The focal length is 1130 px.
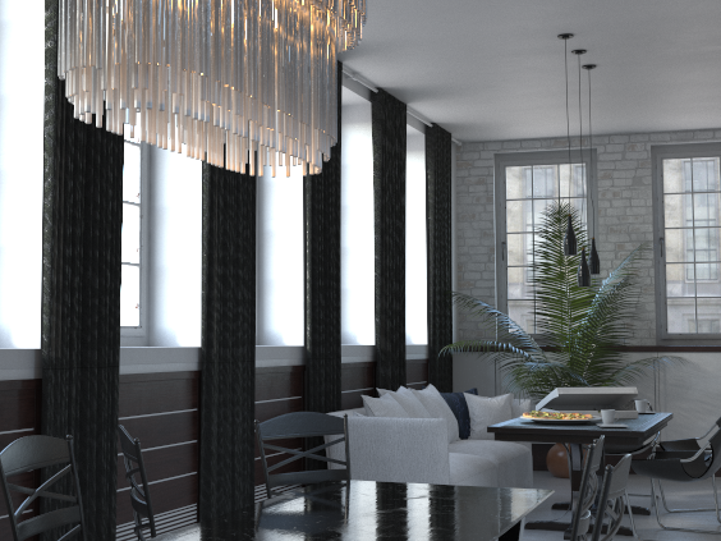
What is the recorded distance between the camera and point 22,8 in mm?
5032

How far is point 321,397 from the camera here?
7.83 meters

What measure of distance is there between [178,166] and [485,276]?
5.86 m

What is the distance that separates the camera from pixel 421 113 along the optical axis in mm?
10356

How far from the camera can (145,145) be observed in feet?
21.2

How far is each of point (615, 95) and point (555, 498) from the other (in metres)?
3.38

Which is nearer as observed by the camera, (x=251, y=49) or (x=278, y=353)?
(x=251, y=49)

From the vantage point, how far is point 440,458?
7069 millimetres

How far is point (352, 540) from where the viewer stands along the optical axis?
3.15m

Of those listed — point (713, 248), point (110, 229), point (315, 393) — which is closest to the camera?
point (110, 229)

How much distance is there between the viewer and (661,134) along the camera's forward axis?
11.5 meters

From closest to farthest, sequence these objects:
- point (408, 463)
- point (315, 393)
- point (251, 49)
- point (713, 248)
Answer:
1. point (251, 49)
2. point (408, 463)
3. point (315, 393)
4. point (713, 248)

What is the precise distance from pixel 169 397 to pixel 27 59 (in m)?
1.96

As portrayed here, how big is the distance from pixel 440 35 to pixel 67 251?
11.9ft

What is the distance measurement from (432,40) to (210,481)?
3438 millimetres

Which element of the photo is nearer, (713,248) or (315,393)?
(315,393)

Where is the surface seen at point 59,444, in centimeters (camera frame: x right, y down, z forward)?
(-96, 56, 356)

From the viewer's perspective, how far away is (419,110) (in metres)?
10.2

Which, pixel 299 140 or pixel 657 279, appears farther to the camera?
pixel 657 279

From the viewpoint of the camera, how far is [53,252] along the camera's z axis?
15.9ft

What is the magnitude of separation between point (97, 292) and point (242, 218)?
66.8 inches

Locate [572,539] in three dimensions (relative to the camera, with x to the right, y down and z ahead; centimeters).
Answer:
(61, 78, 339)

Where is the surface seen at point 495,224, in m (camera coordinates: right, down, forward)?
(1.39, -0.48, 11.89)
